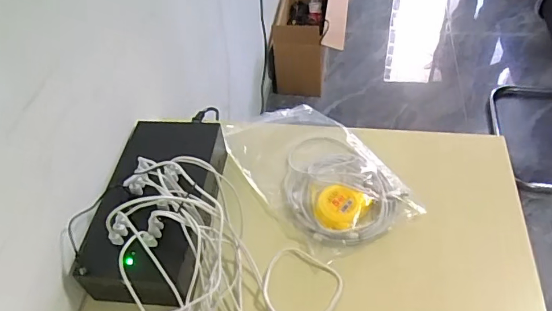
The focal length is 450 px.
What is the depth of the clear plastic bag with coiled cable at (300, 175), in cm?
72.6
